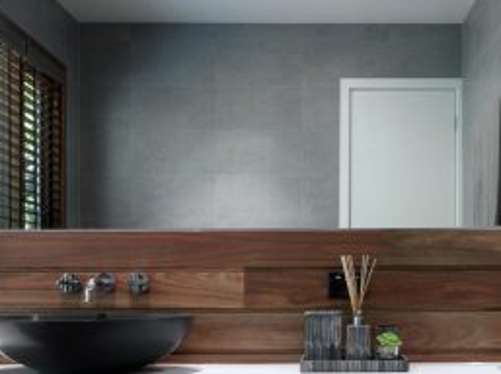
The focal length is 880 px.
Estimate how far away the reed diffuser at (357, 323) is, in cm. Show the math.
Edge pixels: (357, 257), (357, 360)
Physical span ≈ 30.3 cm
Apparent span = 360 − 257 = 103 px
Distance from the camera = focal length × physical span / apparent span = 880 × 30.3 / 103 = 258.9 cm
